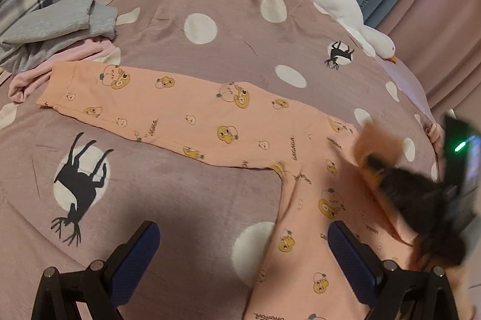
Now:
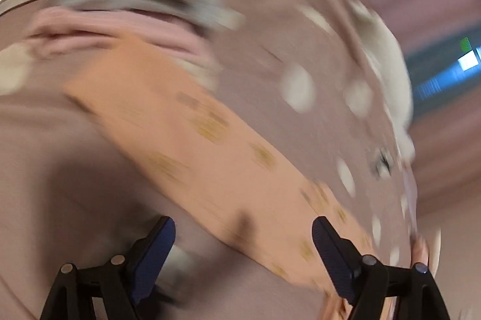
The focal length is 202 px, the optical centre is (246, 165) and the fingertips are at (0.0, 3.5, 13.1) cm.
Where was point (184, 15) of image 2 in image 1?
[88, 35]
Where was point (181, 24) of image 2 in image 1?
[90, 40]
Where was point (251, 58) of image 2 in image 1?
[151, 30]
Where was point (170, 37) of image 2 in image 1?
[84, 51]
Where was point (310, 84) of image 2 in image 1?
[212, 21]
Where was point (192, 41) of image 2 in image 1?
[99, 45]
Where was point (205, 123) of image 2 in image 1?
[113, 81]
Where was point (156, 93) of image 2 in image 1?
[82, 81]
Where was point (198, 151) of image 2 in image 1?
[110, 97]
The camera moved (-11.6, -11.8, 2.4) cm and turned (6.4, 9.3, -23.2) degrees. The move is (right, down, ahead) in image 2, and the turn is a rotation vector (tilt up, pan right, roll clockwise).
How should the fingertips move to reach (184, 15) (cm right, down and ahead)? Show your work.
Match in image 1: (88, 35)
Lens distortion: too large to triangulate
Depth by eye: about 14.9 cm
Right of the camera: about -6.1 cm
Down from the camera: about -14.7 cm
From the fingertips = (right, down, depth) - fingertips = (-6.1, -14.7, 14.9) - (0.0, 3.5, 13.1) = (-6.1, -18.2, 1.8) cm
Between the fingers? no
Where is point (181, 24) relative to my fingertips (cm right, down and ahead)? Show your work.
Match in image 1: (90, 40)
Lens distortion: too large to triangulate
Depth by eye: about 15.6 cm
Right of the camera: about -6.5 cm
Down from the camera: about -14.1 cm
From the fingertips = (right, down, depth) - fingertips = (-6.5, -14.1, 15.6) - (0.0, 3.5, 13.1) = (-6.5, -17.6, 2.5) cm
Between the fingers? no
